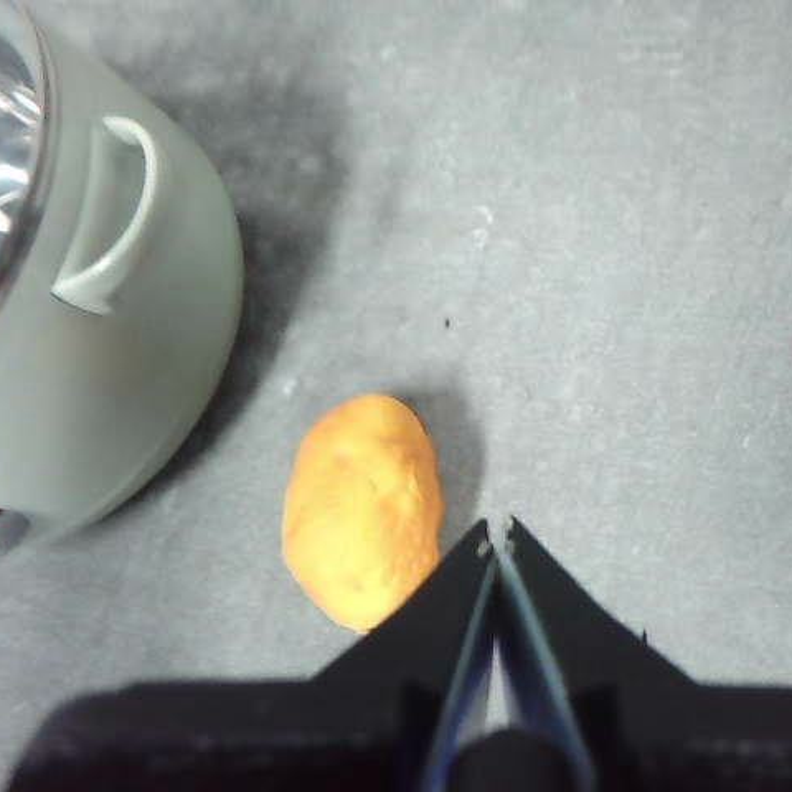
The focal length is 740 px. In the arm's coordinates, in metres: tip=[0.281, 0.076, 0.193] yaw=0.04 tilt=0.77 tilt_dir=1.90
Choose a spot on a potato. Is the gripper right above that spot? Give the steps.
Potato: at (365, 510)
Spot straight below the gripper: (612, 613)
Gap right in the image ≈ -0.086 m
Gap up in the image ≈ 0.034 m
Image right, in the arm's axes = (cos(yaw), sin(yaw)) = (cos(0.04), sin(0.04)) = (0.999, 0.040)
Image up, in the arm's axes = (-sin(yaw), cos(yaw)) = (-0.040, 0.999)
Move = gap right × image right + gap up × image up = -0.086 × (0.999, 0.040) + 0.034 × (-0.040, 0.999) = (-0.087, 0.031) m
Target = tip + move = (0.281, 0.076) + (-0.087, 0.031) = (0.194, 0.107) m
Length of the move = √((-0.087)² + 0.031²) = 0.092 m
Lined up (within 0.02 m)? 0.092 ≥ 0.02, so no
